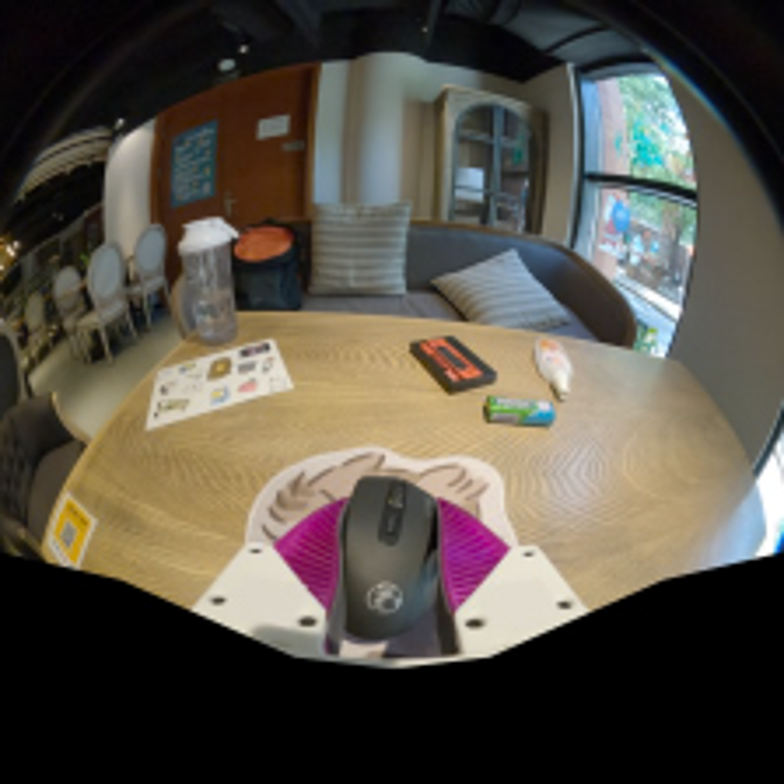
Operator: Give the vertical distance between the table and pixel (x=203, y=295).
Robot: 9.9 centimetres
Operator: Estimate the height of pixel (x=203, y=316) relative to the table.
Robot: 5.9 centimetres
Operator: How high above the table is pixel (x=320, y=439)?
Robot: 0.0 centimetres
